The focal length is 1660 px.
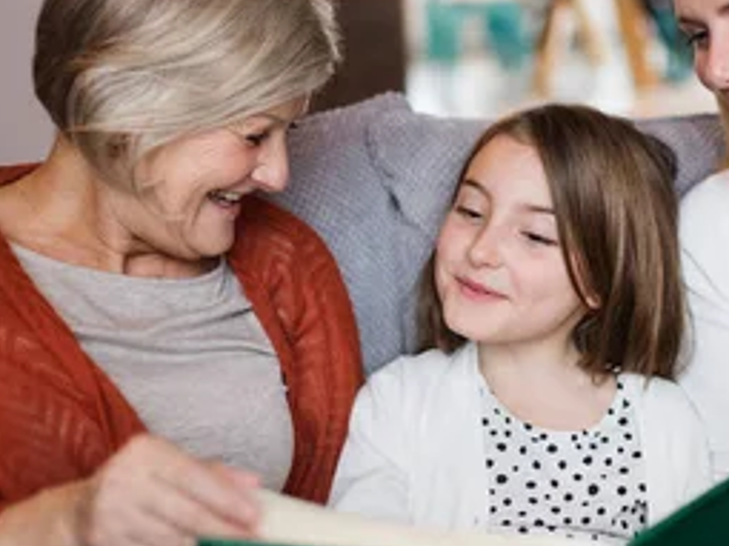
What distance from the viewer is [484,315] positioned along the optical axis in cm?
164

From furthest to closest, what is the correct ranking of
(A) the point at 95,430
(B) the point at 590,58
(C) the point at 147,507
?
(B) the point at 590,58 > (A) the point at 95,430 > (C) the point at 147,507

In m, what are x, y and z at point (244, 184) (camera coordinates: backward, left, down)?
(-1.53, 0.11, -0.08)

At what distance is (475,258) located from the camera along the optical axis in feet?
5.45

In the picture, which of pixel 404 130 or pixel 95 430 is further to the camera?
pixel 404 130

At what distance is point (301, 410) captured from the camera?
167 centimetres

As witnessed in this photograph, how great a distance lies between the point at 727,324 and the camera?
1.69 m

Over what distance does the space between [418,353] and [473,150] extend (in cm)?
23

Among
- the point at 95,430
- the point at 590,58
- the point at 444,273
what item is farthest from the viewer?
the point at 590,58

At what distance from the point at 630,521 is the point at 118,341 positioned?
1.72ft

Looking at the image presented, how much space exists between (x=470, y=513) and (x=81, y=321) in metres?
0.42

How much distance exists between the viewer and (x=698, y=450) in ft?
5.48

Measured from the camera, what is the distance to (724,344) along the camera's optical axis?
1691 millimetres

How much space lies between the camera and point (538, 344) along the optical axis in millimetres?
1738

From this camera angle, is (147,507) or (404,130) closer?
(147,507)

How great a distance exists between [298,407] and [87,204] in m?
0.29

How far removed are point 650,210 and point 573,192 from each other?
0.10m

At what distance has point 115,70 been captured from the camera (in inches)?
56.7

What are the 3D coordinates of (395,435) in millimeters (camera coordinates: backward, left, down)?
(-1663, -32, 162)

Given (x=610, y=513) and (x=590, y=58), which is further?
(x=590, y=58)

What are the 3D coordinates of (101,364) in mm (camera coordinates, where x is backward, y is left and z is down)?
(-1553, 240, 84)

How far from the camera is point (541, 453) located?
1652 mm

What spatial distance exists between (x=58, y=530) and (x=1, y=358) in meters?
0.27
